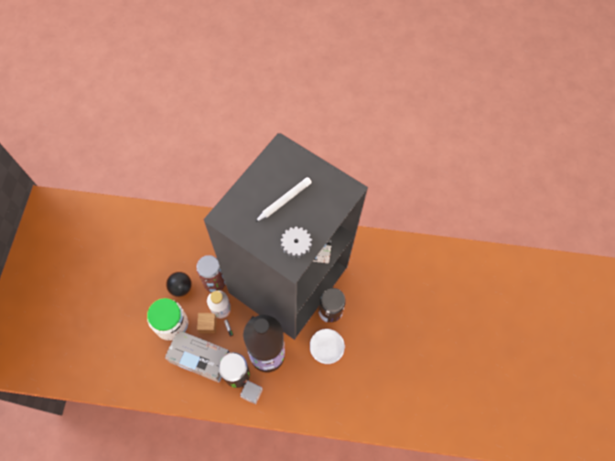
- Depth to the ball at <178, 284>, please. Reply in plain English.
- The depth at the ball at <178, 284> is 4.8ft.
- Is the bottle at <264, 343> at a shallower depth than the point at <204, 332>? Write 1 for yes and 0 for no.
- 1
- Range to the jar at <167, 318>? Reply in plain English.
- The camera is separated from the jar at <167, 318> by 4.6ft.
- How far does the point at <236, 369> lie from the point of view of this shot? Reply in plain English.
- The camera is separated from the point at <236, 369> by 4.4ft.
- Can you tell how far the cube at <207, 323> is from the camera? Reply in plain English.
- From where the picture was taken, the cube at <207, 323> is about 4.8ft away.
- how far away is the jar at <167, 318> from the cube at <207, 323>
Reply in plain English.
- The distance from the cube at <207, 323> to the jar at <167, 318> is 0.4ft.
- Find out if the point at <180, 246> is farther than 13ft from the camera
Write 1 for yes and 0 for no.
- 0
